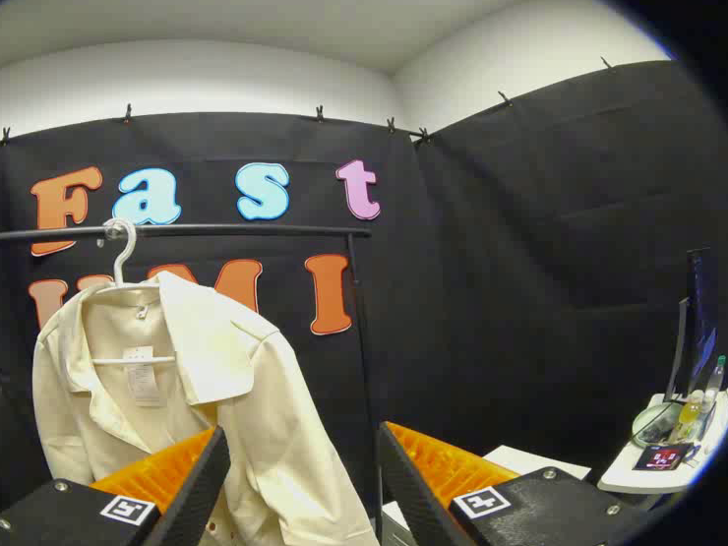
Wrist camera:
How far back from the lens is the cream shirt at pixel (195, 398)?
25.3 cm
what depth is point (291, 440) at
28.8 cm
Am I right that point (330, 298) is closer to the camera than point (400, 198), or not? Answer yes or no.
Yes
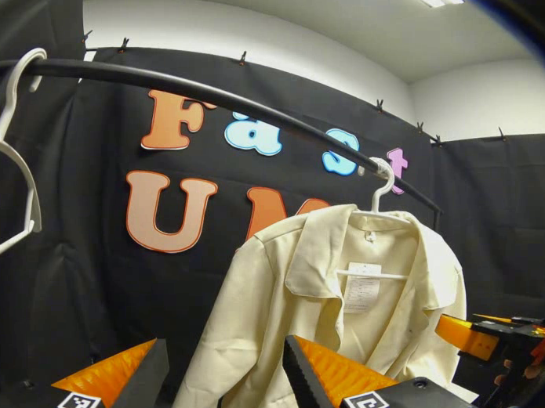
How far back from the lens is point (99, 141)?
77.7 cm
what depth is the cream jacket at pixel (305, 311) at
31.4 cm
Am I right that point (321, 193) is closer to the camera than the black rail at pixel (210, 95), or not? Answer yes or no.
No
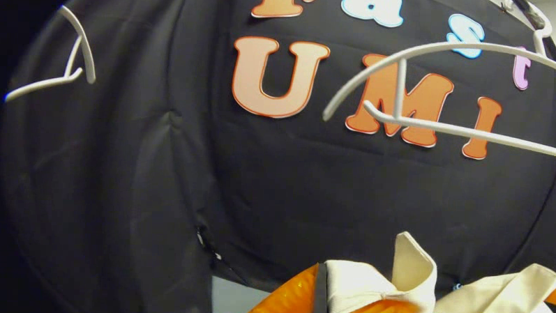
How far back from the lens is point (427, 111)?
59.9 cm
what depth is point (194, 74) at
76.8 cm
